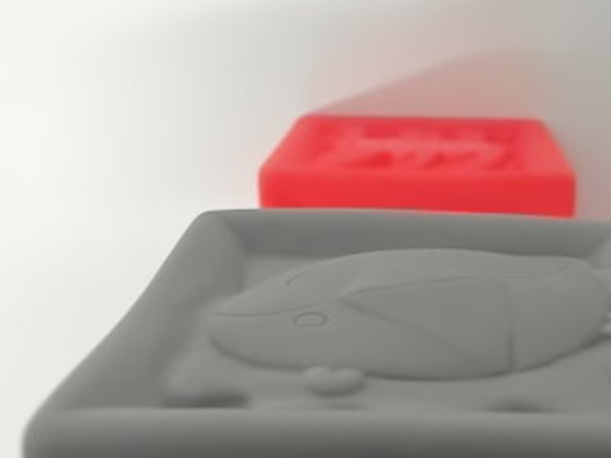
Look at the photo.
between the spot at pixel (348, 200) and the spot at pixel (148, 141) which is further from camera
The spot at pixel (148, 141) is farther.

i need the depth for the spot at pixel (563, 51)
The spot at pixel (563, 51) sits about 20.1 cm away.

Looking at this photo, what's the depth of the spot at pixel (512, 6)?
Close to 20.0 cm.

